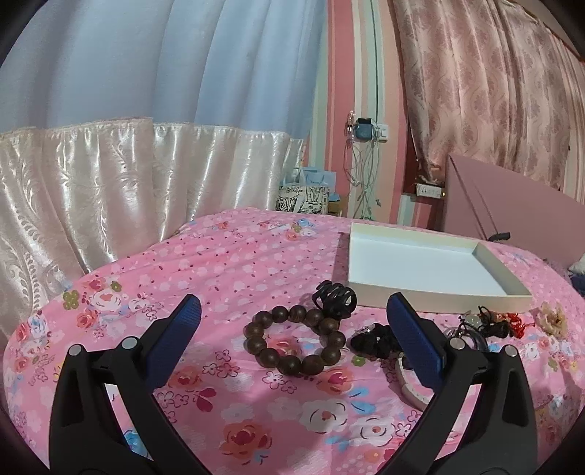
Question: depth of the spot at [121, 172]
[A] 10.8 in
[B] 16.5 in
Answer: A

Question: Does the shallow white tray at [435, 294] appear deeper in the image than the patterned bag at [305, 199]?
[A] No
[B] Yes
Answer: A

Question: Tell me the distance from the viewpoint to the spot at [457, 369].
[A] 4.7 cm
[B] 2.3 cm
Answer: A

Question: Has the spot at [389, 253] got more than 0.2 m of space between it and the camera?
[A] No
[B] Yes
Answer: B

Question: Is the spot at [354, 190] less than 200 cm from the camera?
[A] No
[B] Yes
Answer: B

